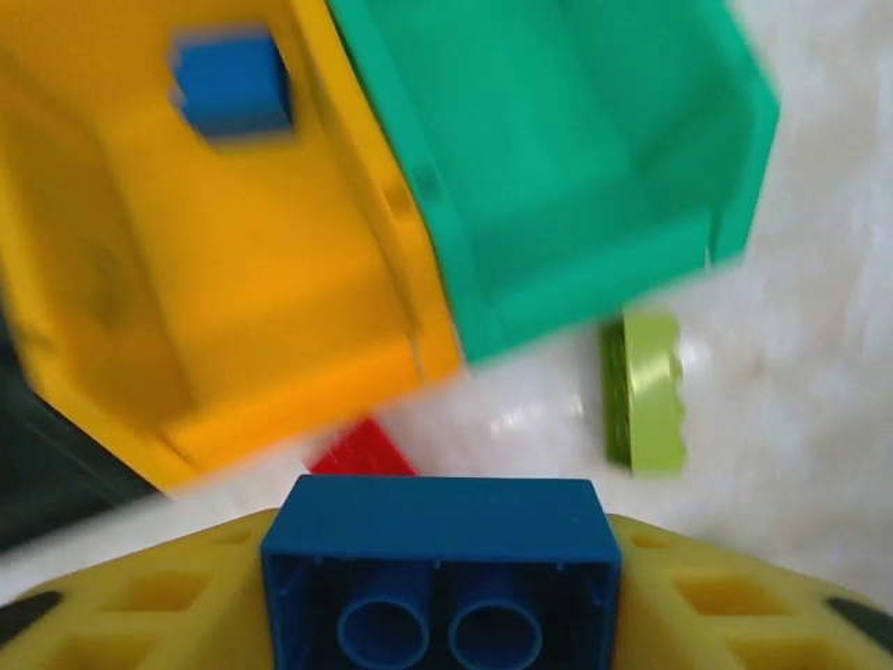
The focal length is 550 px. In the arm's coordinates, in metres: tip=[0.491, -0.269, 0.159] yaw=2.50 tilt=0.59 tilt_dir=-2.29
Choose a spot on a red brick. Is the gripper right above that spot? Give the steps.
Red brick: pixel (363, 450)
Where the gripper would land: (442, 540)
Offset right in the picture ≈ -0.023 m
Offset up in the picture ≈ 0.008 m
Picture right, in the arm's axes = (cos(yaw), sin(yaw)) = (cos(2.50), sin(2.50)) = (-0.801, 0.598)
Picture up, in the arm's axes = (-sin(yaw), cos(yaw)) = (-0.598, -0.801)
Move = offset right × picture right + offset up × picture up = -0.023 × (-0.801, 0.598) + 0.008 × (-0.598, -0.801) = (0.014, -0.020) m
Target = tip + move = (0.491, -0.269) + (0.014, -0.020) = (0.505, -0.289) m
Length of the move = √(0.014² + (-0.020)²) = 0.024 m
Lined up (within 0.02 m)? 0.024 ≥ 0.02, so no
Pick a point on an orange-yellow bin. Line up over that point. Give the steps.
Orange-yellow bin: pixel (237, 292)
Where the gripper would land: (442, 540)
Offset right in the picture ≈ -0.081 m
Offset up in the picture ≈ 0.073 m
Picture right, in the arm's axes = (cos(yaw), sin(yaw)) = (cos(2.50), sin(2.50)) = (-0.801, 0.598)
Picture up, in the arm's axes = (-sin(yaw), cos(yaw)) = (-0.598, -0.801)
Move = offset right × picture right + offset up × picture up = -0.081 × (-0.801, 0.598) + 0.073 × (-0.598, -0.801) = (0.021, -0.107) m
Target = tip + move = (0.491, -0.269) + (0.021, -0.107) = (0.512, -0.376) m
Length of the move = √(0.021² + (-0.107)²) = 0.109 m
Lined up before the move (within 0.02 m)? 0.109 ≥ 0.02, so no
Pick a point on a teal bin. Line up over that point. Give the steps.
Teal bin: pixel (560, 154)
Where the gripper would land: (442, 540)
Offset right in the picture ≈ 0.061 m
Offset up in the picture ≈ 0.139 m
Picture right, in the arm's axes = (cos(yaw), sin(yaw)) = (cos(2.50), sin(2.50)) = (-0.801, 0.598)
Picture up, in the arm's axes = (-sin(yaw), cos(yaw)) = (-0.598, -0.801)
Move = offset right × picture right + offset up × picture up = 0.061 × (-0.801, 0.598) + 0.139 × (-0.598, -0.801) = (-0.132, -0.075) m
Target = tip + move = (0.491, -0.269) + (-0.132, -0.075) = (0.359, -0.344) m
Length of the move = √((-0.132)² + (-0.075)²) = 0.152 m
Lined up before the move (within 0.02 m)? 0.152 ≥ 0.02, so no
